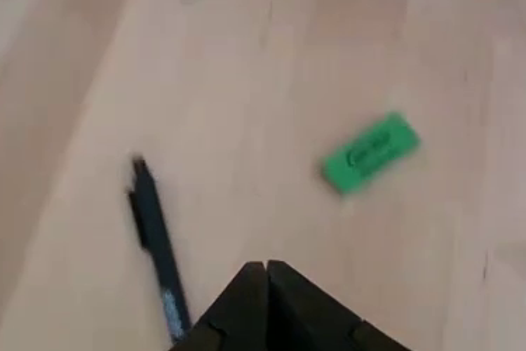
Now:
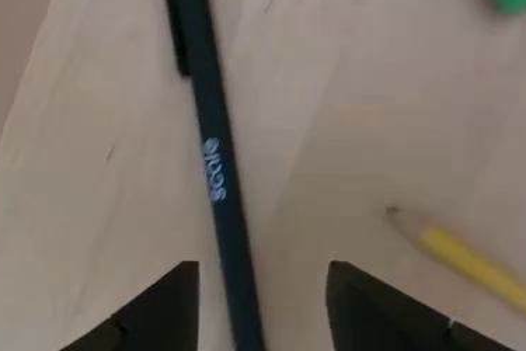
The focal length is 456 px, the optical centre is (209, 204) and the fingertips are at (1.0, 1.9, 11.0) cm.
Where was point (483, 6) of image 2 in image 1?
[330, 190]
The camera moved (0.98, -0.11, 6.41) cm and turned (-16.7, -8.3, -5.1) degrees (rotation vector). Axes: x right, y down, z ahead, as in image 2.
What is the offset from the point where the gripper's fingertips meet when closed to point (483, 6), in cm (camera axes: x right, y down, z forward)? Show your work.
Same point in image 1: (330, 190)
Lens distortion: small
With the camera's turn undone = (330, 190) rotated by (16.7, 8.3, 5.1) degrees = (420, 63)
Disparity in x = 420 - 483 = -63 px
Pixels from centre = 420 - 209 = 211 px
Depth = (focal length × move right - pixels from centre × move ahead) / disparity = (456 × 0.98 - 211 × 6.41) / (-63) = (446.88 - 1352.51) / (-63) = -905.63 / (-63) = 14.4 cm
Right of the camera = (x - centre x) × depth / focal length = (483 - 209) × 14.4 / 456 = 8.7 cm
Down from the camera = (y - centre y) × depth / focal length = (6 - 204) × 14.4 / 456 = -6.3 cm
From the fingertips = (right, down, depth) - fingertips = (8.7, -6.3, 14.4) - (1.0, 1.9, 11.0) = (7.7, -8.2, 3.4) cm
Would closing now pinch that exact spot? no
